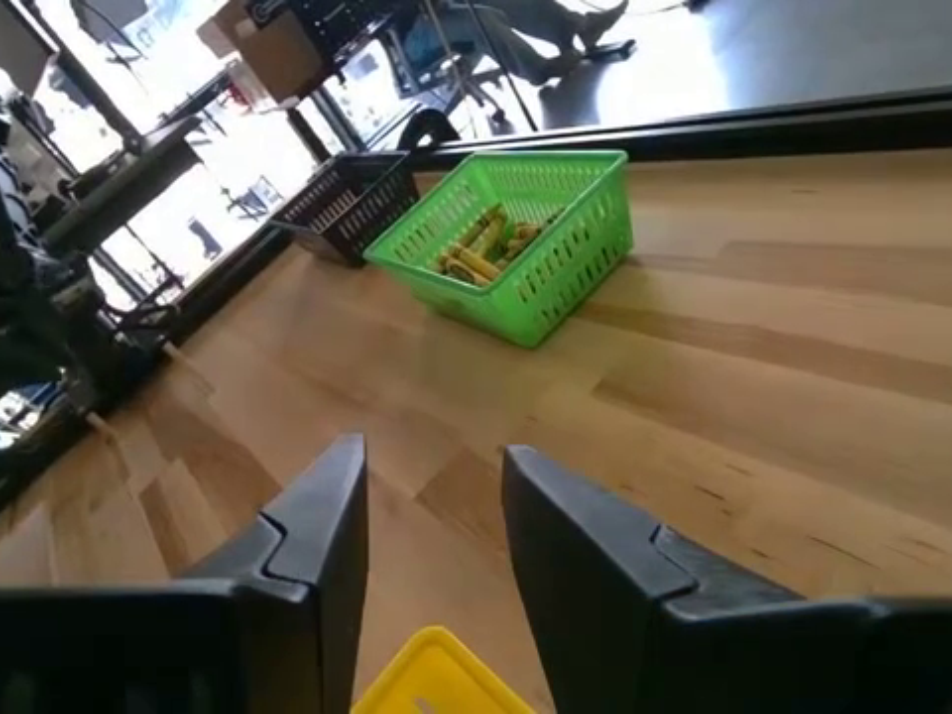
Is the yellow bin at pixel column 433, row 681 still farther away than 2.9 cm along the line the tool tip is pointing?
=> yes
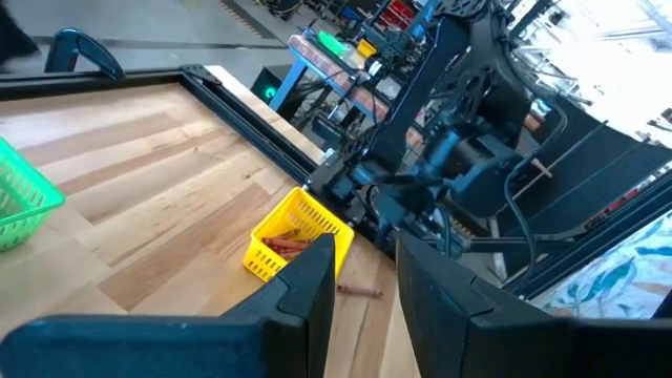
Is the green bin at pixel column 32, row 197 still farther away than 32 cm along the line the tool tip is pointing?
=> no
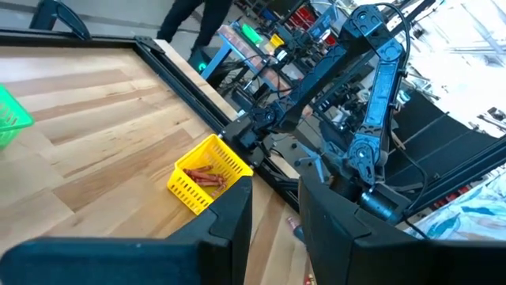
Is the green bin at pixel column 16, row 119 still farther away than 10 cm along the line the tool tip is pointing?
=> yes
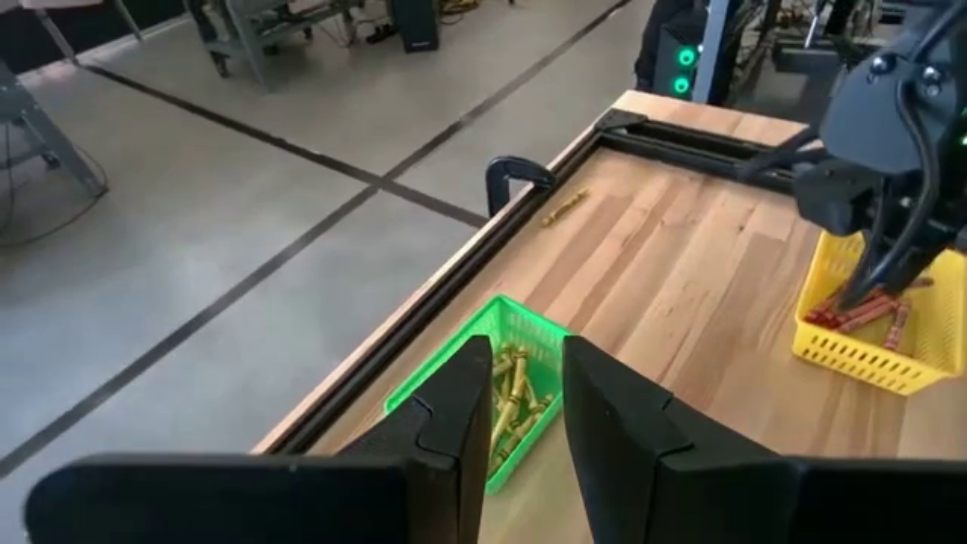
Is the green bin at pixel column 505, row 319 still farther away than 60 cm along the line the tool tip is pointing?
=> no
